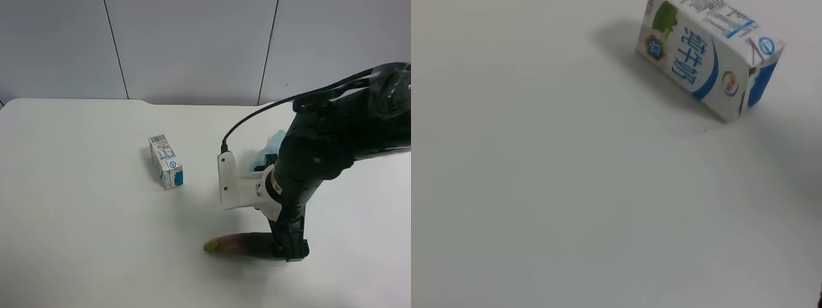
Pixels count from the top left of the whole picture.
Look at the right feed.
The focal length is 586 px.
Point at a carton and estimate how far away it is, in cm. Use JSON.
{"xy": [707, 47], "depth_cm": 43.3}
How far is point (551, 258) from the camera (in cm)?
38.4
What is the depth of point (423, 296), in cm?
36.3
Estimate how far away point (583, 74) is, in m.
0.477
